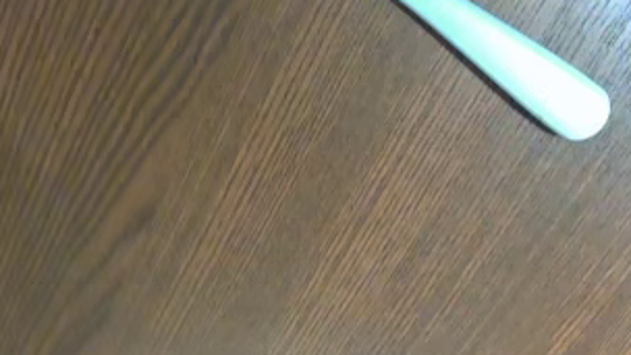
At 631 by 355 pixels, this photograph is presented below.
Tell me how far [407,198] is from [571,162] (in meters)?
0.065

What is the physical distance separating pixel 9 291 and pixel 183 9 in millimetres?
132

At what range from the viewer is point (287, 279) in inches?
10.70

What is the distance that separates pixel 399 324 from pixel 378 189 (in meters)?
0.064

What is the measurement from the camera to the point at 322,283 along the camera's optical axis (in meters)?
0.275

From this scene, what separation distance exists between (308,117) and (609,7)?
0.113m

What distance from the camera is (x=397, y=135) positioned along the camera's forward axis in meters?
0.254

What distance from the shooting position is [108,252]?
0.258 metres

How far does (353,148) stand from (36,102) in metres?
0.116

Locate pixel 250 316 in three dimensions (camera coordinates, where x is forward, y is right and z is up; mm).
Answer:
(277, -27, -58)

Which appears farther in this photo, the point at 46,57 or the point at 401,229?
the point at 401,229

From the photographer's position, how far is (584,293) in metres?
0.291

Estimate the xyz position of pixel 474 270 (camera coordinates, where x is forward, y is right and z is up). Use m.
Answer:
(0.281, 0.065, -0.039)

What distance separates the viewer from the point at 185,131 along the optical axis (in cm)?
24.3

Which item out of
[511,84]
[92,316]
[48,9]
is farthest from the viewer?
[92,316]

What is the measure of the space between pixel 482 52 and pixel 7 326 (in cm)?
21.2

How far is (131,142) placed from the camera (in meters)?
0.242

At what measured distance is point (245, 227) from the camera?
0.261 m

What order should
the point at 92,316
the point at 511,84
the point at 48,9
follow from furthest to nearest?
the point at 92,316 > the point at 511,84 > the point at 48,9

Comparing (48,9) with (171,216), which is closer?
(48,9)

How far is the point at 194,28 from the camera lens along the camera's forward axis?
0.230 meters

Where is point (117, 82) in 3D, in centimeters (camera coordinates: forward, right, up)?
(23.3, -7.0, 3.3)

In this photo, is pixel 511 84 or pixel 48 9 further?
pixel 511 84
